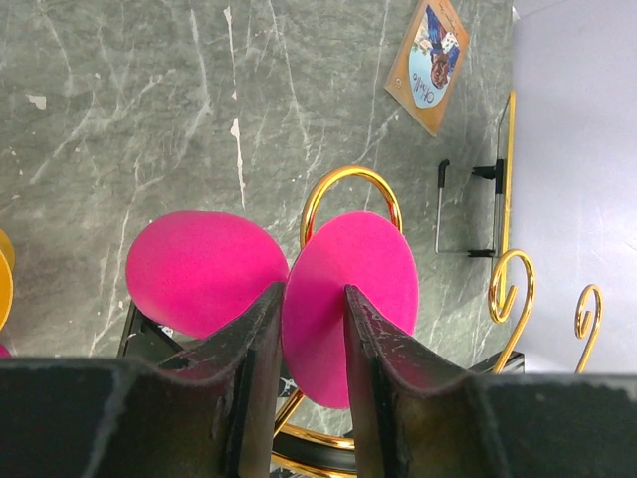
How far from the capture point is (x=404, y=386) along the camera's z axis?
0.192 feet

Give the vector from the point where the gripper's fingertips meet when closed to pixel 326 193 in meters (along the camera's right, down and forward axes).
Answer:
(0.011, -0.081, 0.360)

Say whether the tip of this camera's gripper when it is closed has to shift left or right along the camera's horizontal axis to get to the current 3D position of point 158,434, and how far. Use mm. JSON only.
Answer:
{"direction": "left", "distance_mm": 18}

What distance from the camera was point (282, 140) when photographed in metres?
0.46

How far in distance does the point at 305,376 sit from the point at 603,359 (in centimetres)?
82.3

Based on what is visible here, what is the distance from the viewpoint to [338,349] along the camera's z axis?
0.475 feet

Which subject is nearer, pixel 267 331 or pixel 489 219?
pixel 267 331

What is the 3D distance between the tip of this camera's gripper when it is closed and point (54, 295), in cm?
30.1

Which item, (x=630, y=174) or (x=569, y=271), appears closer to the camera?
(x=630, y=174)

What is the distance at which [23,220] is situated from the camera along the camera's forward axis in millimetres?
322

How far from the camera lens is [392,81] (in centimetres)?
56.1

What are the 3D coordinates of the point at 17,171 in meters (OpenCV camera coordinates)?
(-0.247, -0.058, 0.317)

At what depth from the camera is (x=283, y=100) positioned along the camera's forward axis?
1.512 ft

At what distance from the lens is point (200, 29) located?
0.40 metres

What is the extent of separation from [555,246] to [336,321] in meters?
0.79

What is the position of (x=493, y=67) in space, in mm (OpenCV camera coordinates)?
(328, -325, 720)

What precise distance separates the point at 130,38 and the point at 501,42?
670mm

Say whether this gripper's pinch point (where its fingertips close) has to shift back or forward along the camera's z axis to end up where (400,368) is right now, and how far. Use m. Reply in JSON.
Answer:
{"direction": "back", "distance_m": 0.074}

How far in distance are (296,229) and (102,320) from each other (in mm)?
231

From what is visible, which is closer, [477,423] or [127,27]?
[477,423]

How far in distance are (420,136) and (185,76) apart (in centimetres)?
36.7

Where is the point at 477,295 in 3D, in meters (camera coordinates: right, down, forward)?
(0.304, 0.102, 0.738)

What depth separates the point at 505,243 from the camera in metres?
0.53

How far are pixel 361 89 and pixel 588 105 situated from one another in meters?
0.47

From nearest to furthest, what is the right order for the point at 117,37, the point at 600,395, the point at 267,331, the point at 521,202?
the point at 600,395, the point at 267,331, the point at 117,37, the point at 521,202

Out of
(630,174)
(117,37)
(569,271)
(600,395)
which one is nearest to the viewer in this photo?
(600,395)

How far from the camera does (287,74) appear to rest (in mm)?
461
